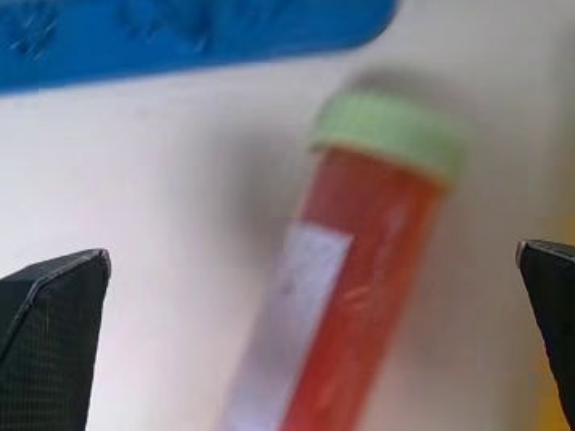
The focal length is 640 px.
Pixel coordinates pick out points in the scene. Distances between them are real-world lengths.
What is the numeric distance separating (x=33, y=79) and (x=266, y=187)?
0.242 ft

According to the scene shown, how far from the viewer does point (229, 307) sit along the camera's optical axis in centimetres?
15.5

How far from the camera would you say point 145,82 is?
0.171m

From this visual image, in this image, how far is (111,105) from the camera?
17.2 cm

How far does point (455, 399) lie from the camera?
0.135m

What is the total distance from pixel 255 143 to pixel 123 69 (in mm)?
42

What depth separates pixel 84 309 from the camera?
0.304 feet

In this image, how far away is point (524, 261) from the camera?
0.103 metres

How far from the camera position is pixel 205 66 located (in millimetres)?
167

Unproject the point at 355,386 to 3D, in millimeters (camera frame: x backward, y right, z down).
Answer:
(-123, 13, 33)

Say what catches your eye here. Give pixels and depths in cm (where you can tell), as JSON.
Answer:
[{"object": "pale worktop", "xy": [47, 205]}, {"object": "red test tube", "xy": [321, 341], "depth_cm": 12.2}]

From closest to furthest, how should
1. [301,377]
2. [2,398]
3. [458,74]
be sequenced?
[2,398] → [301,377] → [458,74]

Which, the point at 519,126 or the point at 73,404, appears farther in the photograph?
the point at 519,126

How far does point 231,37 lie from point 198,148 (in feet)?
0.094

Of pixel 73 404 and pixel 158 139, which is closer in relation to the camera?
pixel 73 404

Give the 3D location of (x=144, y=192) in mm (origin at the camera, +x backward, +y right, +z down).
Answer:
(-166, -37, -6)

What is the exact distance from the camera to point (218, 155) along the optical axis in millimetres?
163

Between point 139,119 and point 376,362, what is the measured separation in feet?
0.297
